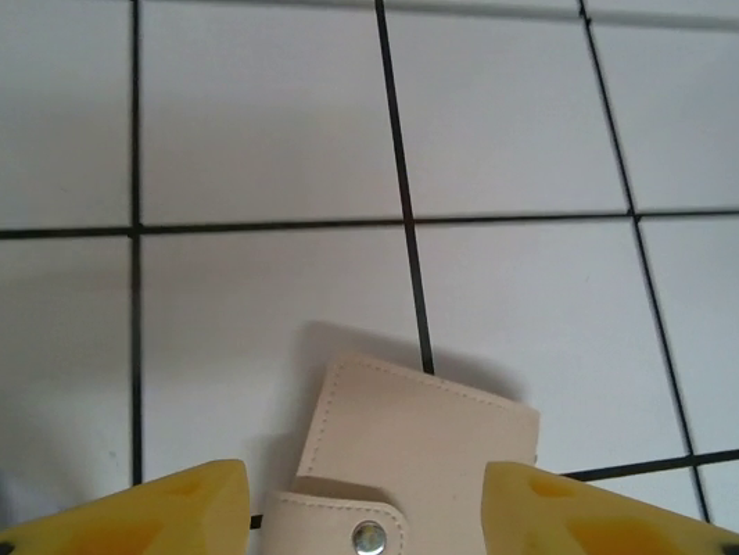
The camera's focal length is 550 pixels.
**What's the depth of the snap @ (368, 540) in this frame?
1) 334 mm
2) 176 mm**
2) 176 mm

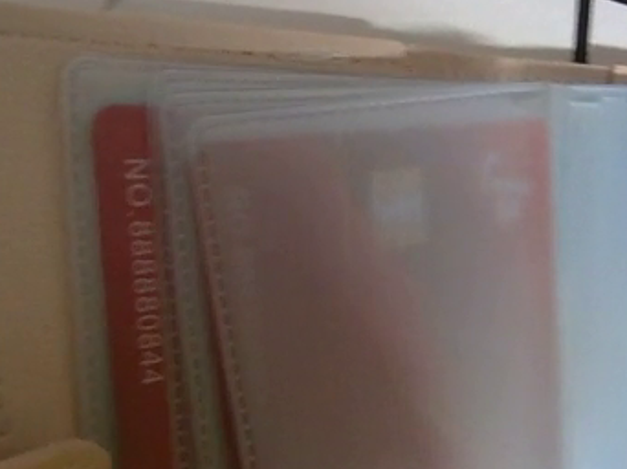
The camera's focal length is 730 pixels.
**What's the depth of point (409, 112) in this frame?
1) 98 mm
2) 139 mm
3) 70 mm**
1) 98 mm

